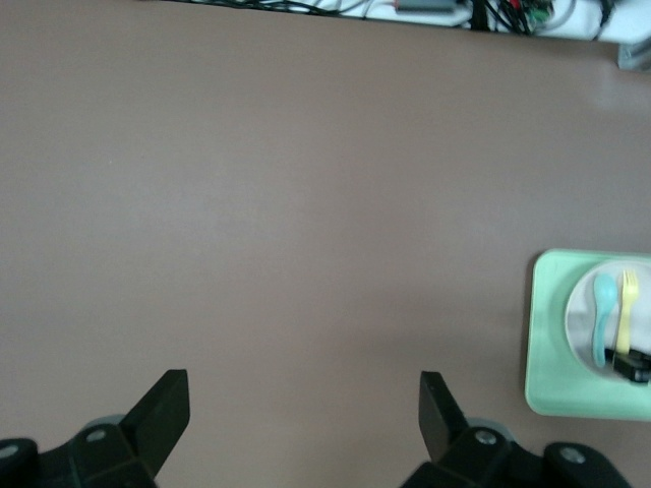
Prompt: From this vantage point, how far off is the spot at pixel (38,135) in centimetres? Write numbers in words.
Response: sixty-one centimetres

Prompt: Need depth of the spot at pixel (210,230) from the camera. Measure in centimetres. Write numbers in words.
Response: sixty-two centimetres

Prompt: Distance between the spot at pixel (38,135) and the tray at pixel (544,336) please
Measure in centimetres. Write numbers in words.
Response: eighty-seven centimetres

